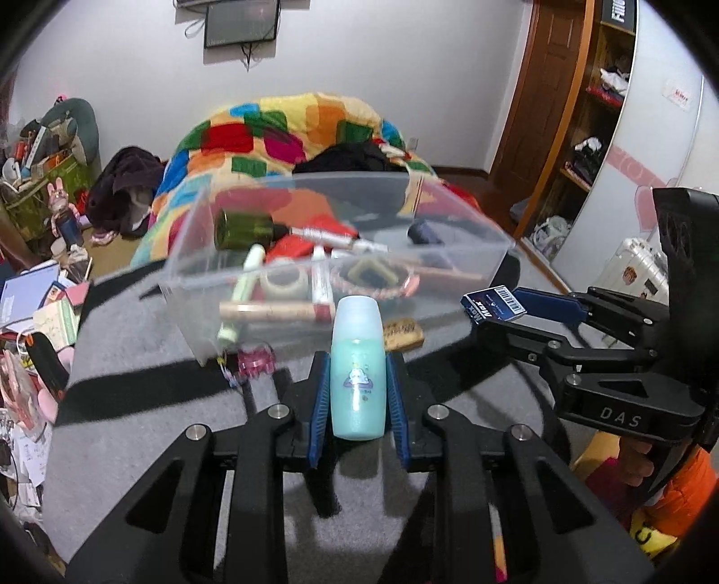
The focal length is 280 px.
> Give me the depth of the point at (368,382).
4.4 inches
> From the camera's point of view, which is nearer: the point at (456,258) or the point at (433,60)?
the point at (456,258)
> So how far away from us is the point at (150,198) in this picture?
26.0 inches
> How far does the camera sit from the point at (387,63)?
53.0 inches
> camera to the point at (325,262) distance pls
6.1 inches
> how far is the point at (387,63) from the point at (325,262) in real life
74.5 inches
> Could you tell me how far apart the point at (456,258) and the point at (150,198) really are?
36.2 inches
